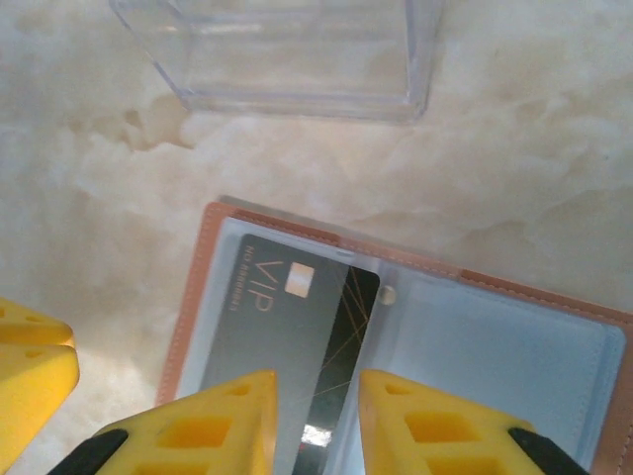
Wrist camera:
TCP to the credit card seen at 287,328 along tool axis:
4.4 centimetres
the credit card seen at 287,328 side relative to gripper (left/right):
left
